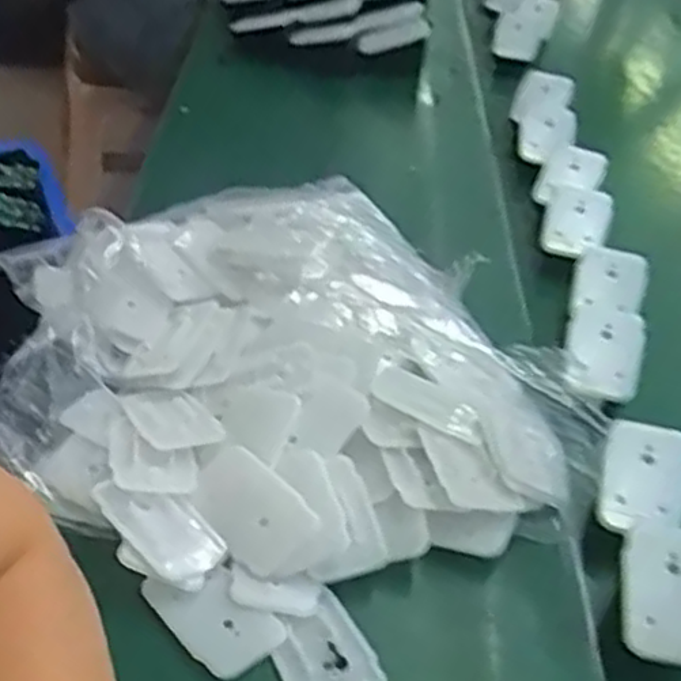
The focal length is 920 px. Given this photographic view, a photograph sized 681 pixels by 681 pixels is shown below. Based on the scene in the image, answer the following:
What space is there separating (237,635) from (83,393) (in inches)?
6.92

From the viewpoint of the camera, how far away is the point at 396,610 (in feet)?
1.477

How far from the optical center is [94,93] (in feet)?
4.920

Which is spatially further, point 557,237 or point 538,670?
point 557,237

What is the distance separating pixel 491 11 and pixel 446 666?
829 mm

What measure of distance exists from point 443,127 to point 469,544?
57.2 cm

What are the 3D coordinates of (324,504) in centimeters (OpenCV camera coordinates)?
(-0.8, 8.3, 45.6)

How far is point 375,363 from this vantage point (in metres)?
0.534

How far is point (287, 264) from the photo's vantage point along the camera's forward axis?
575 mm

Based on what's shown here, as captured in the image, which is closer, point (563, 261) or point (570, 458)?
point (570, 458)

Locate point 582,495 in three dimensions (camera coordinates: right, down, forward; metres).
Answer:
(0.125, 0.081, 0.485)

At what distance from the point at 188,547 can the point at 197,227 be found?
24.7cm

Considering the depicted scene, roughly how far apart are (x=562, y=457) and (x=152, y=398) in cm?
22.2

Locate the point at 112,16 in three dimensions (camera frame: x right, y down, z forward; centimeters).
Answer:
(-33.2, -45.9, 137.6)

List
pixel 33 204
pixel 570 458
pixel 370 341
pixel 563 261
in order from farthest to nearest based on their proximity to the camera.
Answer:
pixel 33 204
pixel 563 261
pixel 370 341
pixel 570 458

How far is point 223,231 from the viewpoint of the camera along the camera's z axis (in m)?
0.612

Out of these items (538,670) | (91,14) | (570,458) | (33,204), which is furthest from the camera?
(91,14)

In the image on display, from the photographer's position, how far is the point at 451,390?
0.528 meters

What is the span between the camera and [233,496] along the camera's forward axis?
0.455 metres

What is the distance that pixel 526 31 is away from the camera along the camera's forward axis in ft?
3.296

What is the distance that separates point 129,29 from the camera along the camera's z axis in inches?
53.86

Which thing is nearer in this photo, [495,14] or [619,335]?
[619,335]

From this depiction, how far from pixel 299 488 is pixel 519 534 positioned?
4.72 inches
